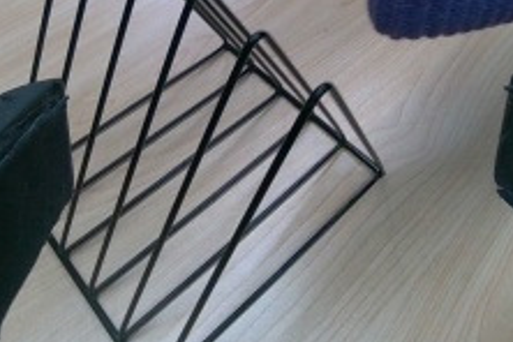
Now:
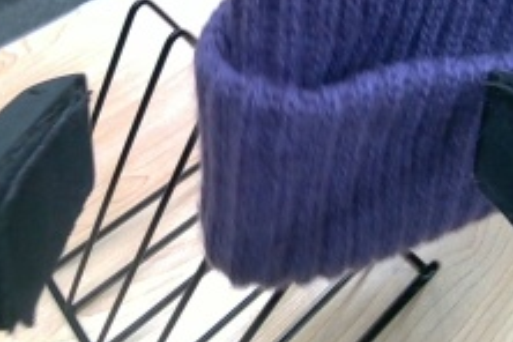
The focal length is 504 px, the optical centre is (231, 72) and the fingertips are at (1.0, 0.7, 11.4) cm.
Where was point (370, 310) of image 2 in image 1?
[326, 205]
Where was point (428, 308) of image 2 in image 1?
[379, 204]
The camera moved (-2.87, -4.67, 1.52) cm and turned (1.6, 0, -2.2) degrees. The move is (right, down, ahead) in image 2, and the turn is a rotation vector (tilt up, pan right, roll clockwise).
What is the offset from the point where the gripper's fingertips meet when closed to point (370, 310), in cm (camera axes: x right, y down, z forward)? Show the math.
Match in image 1: (326, 205)
Lens distortion: small
Corrected for the turn = (326, 205) rotated by (-1.6, 0, 2.2) degrees = (321, 224)
Parallax in y = 224 - 310 = -86 px
Pixels from centre = 224 - 72 = 152 px
Depth = (focal length × move down - pixels from centre × move ahead) / parallax = (504 × (-4.67) - 152 × 1.52) / (-86) = (-2353.68 - 231.04) / (-86) = -2584.72 / (-86) = 30.1 cm
Right of the camera ≈ 8.4 cm
Down from the camera ≈ 14.4 cm
From the fingertips = (right, down, depth) - fingertips = (8.4, 14.4, 30.1) - (1.0, 0.7, 11.4) = (7.4, 13.7, 18.7) cm
If I closed now, would that point be between the fingertips? no
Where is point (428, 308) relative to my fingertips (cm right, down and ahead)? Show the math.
Match in image 1: (379, 204)
Lens distortion: small
Corrected for the turn = (379, 204) rotated by (-1.6, 0, 2.2) degrees = (375, 225)
Parallax in y = 225 - 308 = -83 px
Pixels from centre = 225 - 72 = 153 px
Depth = (focal length × move down - pixels from centre × move ahead) / parallax = (504 × (-4.67) - 153 × 1.52) / (-83) = (-2353.68 - 232.56) / (-83) = -2586.24 / (-83) = 31.2 cm
Right of the camera ≈ 12.3 cm
Down from the camera ≈ 14.8 cm
From the fingertips = (right, down, depth) - fingertips = (12.3, 14.8, 31.2) - (1.0, 0.7, 11.4) = (11.3, 14.1, 19.8) cm
If I closed now, would that point be between the fingertips? no
